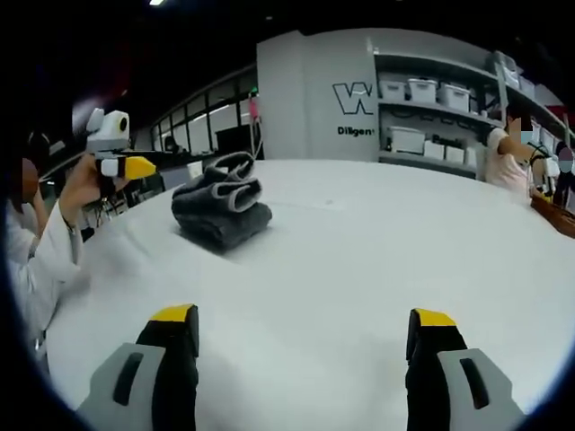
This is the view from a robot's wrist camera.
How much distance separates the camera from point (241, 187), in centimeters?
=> 24.7 centimeters
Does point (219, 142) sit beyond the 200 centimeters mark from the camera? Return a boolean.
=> true
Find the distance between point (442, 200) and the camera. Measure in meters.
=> 0.374 meters
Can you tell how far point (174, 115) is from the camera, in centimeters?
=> 412.2 centimeters
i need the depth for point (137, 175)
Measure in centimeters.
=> 15.5 centimeters
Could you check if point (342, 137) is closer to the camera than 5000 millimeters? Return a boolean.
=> true
